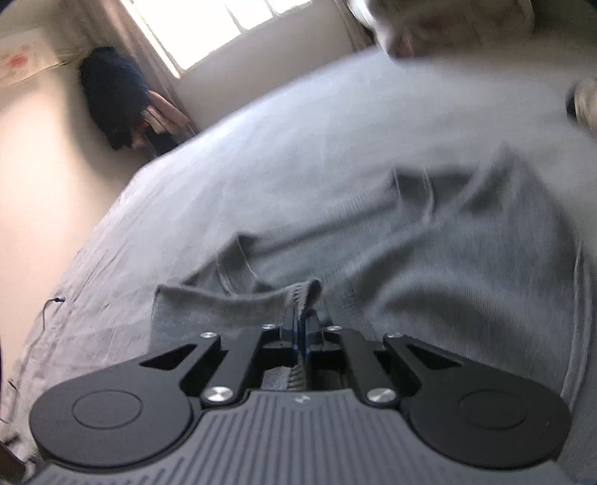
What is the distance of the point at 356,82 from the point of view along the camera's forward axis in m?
0.579

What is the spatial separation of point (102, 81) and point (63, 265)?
1.380 meters

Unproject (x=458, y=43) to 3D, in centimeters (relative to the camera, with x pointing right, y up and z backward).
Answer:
(38.2, 49.8, -45.0)

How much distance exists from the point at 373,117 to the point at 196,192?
35.3 centimetres

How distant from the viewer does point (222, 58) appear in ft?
5.622

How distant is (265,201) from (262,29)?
6.628ft

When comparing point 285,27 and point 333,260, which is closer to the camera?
point 333,260

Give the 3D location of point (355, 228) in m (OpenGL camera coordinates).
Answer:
(0.043, 0.016, -0.214)

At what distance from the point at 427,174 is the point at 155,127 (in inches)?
87.69

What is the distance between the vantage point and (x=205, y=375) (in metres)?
0.072

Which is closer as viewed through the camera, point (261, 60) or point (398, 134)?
point (398, 134)

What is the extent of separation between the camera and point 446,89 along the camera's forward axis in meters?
0.322

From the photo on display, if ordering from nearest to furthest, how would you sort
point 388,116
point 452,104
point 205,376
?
point 205,376 < point 452,104 < point 388,116

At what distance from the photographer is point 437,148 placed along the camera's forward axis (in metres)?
0.234

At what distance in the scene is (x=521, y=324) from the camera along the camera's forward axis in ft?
0.307

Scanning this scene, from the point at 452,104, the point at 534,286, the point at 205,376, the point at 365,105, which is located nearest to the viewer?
the point at 205,376

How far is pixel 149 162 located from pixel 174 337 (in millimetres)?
2365

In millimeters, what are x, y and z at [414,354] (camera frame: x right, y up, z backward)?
(35, -33, -76)

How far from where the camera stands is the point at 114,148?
1.729 metres

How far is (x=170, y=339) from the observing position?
20.3cm

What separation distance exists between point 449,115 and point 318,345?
310 mm

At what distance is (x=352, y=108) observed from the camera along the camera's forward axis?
0.433m
